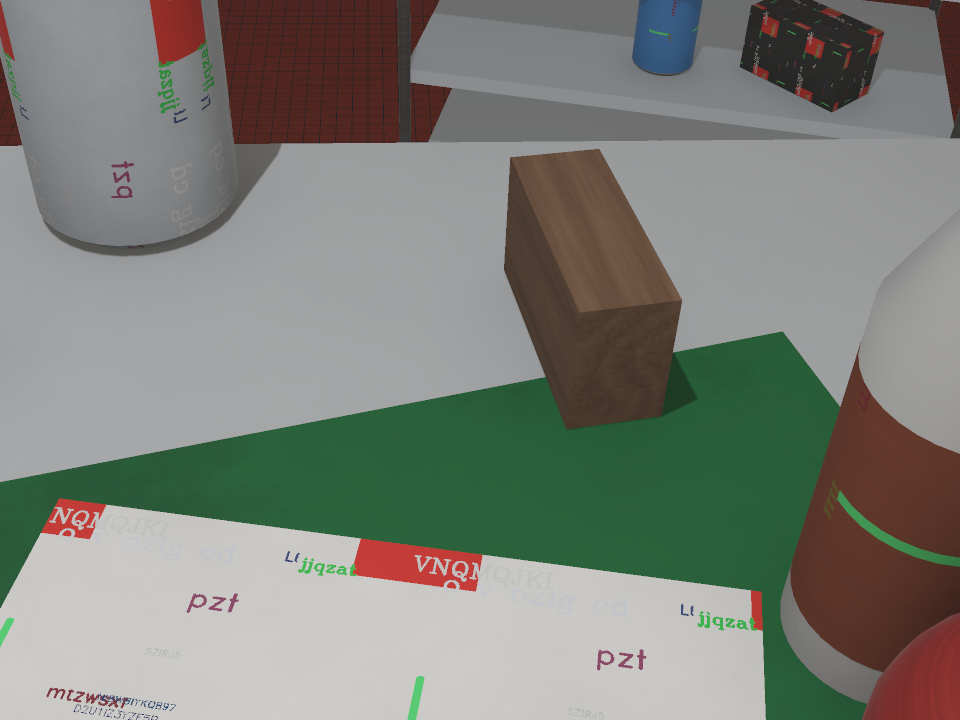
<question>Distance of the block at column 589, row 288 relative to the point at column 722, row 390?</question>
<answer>approx 7.2 cm</answer>
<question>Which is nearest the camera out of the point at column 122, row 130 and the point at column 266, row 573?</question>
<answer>the point at column 266, row 573</answer>
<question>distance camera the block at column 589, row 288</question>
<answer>About 37.6 cm.</answer>
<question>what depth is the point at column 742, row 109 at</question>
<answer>128.2 cm or so.</answer>
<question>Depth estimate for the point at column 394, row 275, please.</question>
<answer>Roughly 46.0 cm.</answer>
